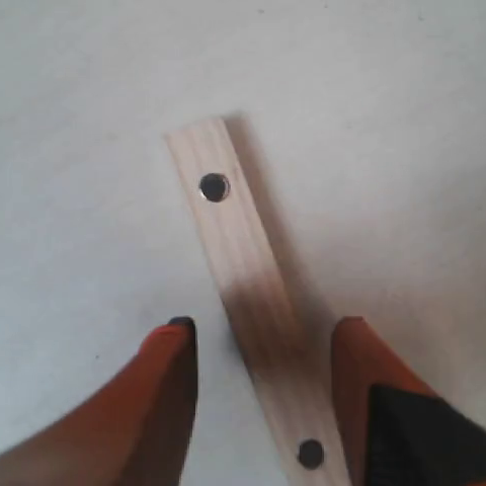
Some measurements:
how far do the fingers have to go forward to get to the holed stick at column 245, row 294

The holed stick at column 245, row 294 is 1.5cm ahead.

